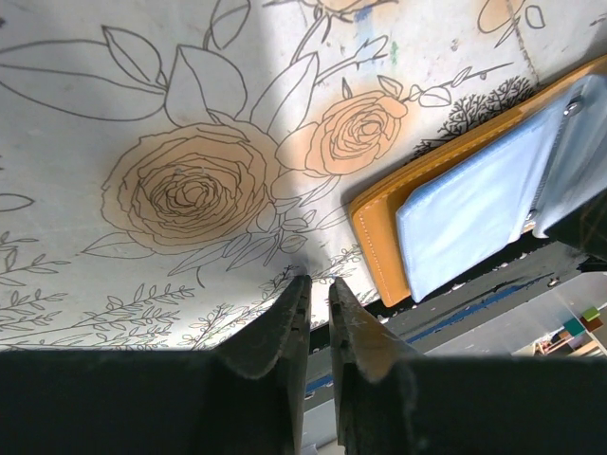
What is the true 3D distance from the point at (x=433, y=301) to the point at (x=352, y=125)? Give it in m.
about 0.17 m
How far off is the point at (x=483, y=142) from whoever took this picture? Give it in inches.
about 5 in
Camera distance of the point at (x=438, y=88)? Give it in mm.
about 100 mm
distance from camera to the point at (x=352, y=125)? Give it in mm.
about 98 mm
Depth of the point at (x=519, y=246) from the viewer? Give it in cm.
about 24 cm
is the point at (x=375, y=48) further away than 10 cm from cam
no
